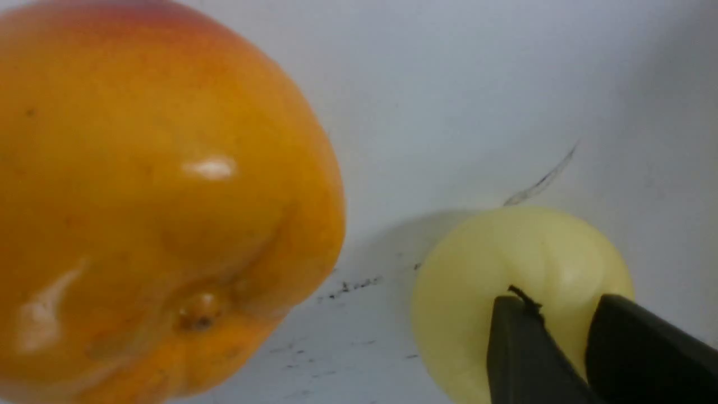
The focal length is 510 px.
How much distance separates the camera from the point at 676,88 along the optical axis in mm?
141

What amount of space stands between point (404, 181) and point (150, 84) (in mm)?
81

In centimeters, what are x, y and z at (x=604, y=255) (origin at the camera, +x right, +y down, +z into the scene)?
(5.5, 1.1, 11.6)

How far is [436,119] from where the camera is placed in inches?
5.59

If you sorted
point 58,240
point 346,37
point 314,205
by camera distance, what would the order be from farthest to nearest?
point 346,37 > point 314,205 > point 58,240

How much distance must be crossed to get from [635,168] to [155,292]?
0.424 feet

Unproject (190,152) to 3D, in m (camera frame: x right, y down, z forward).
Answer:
(-0.025, -0.008, 0.076)

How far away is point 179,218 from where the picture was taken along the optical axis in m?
0.077

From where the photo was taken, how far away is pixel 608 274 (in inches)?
4.48

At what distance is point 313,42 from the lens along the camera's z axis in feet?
0.457

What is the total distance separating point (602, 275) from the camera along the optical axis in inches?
4.46

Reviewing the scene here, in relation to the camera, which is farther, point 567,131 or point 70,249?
point 567,131

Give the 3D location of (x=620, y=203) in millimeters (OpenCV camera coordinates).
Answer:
(73, -1, 145)

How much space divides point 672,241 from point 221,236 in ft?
0.424

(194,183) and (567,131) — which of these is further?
(567,131)

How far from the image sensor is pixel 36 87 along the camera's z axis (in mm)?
73

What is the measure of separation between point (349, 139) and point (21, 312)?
0.296ft

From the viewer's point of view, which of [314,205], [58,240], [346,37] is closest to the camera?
[58,240]

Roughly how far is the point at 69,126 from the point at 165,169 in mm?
14

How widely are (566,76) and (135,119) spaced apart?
0.374 feet

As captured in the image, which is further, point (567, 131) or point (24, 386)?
point (567, 131)

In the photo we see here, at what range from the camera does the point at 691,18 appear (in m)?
0.139

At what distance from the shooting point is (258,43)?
139 mm
